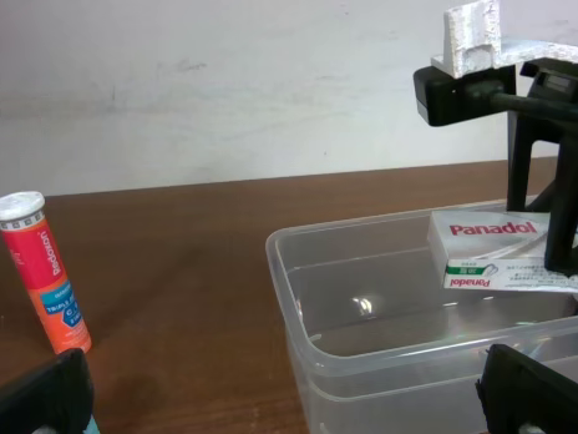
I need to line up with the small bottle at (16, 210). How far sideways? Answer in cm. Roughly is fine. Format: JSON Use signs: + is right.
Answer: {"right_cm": -17}
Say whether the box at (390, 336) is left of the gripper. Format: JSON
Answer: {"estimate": false}
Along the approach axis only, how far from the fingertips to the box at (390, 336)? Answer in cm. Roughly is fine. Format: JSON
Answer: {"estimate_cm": 19}
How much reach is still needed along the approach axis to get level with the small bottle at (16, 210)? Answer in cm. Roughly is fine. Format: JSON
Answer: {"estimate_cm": 16}
